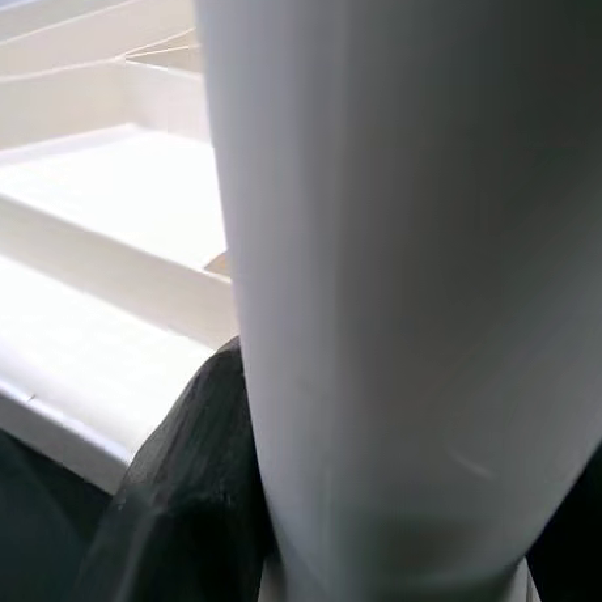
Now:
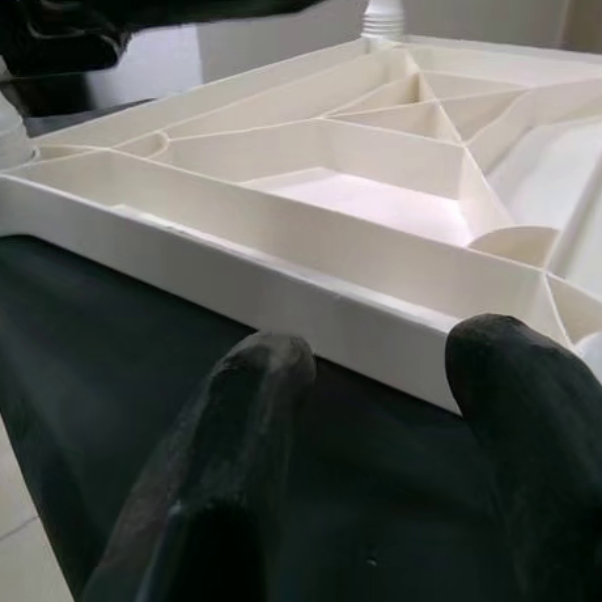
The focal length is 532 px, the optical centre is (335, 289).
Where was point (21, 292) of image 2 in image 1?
out of view
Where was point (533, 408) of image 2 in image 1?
on the gripper
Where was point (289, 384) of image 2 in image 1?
on the gripper
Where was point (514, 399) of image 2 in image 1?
on the gripper
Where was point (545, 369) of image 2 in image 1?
on the gripper
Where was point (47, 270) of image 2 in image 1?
out of view
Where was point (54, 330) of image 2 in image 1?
out of view
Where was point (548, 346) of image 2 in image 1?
on the gripper
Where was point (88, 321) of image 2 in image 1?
out of view
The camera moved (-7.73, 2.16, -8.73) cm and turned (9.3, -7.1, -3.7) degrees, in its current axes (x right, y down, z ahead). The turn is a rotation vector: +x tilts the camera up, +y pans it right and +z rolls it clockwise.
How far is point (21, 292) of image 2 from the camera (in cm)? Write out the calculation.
In image 1: out of view, so can't triangulate
Depth ≈ 22.0 cm
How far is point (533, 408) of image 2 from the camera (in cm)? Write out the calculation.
In image 1: it moves with the camera, so can't triangulate
Depth ≈ 6.9 cm
